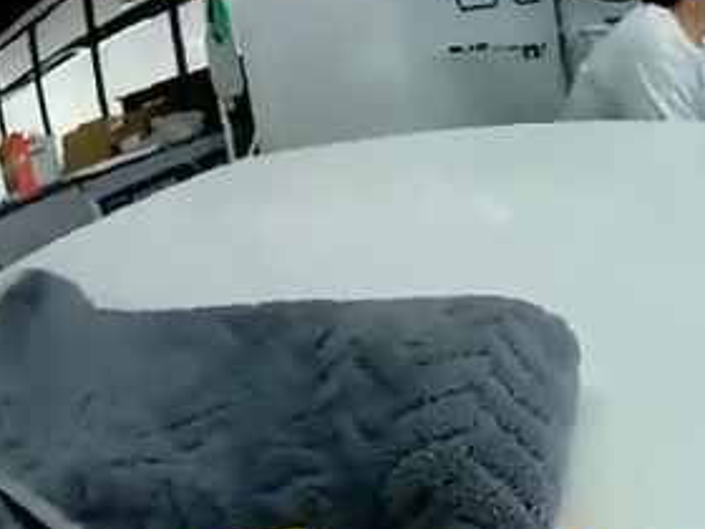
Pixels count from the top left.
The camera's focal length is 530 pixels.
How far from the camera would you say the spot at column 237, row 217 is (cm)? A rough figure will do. Roughly 65 cm.
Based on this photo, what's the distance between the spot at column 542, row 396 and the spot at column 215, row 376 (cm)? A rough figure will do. It's about 13 cm.
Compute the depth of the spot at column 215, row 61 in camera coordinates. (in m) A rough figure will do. Roughly 2.34 m from the viewpoint.
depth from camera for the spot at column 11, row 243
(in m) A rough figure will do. 1.75 m, roughly.
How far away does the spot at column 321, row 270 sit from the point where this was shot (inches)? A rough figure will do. Approximately 16 in.
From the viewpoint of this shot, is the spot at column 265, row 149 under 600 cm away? yes
